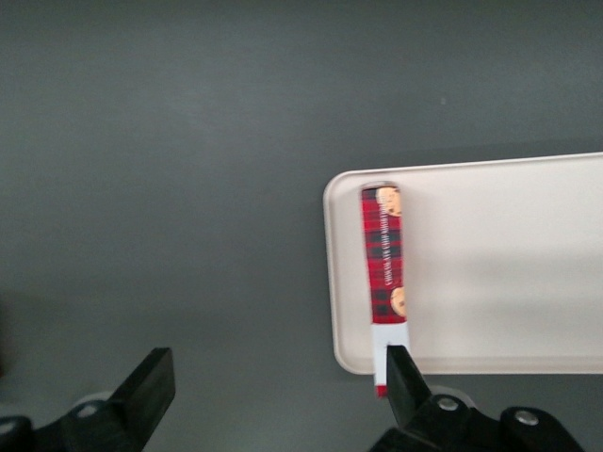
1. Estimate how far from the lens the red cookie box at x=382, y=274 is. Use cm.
Its depth is about 37.6cm.
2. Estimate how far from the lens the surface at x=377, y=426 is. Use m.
0.481m, roughly.
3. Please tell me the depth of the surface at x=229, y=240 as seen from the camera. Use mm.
Close to 466mm.
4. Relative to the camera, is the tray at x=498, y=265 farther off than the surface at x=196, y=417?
no
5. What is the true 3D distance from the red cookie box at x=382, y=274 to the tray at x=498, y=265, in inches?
Estimated: 6.1in.
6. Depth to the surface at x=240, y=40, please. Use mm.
I'd estimate 423mm.
